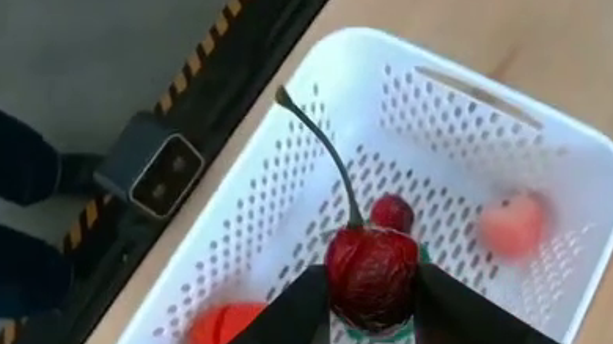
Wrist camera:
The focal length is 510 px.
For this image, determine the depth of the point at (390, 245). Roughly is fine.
0.10 metres

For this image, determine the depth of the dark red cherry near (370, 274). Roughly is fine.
0.10 metres

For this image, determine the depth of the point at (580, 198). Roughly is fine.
0.23 metres

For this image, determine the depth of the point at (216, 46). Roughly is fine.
1.28 metres

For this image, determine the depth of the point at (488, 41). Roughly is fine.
0.33 metres

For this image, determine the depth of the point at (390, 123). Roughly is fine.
0.29 metres

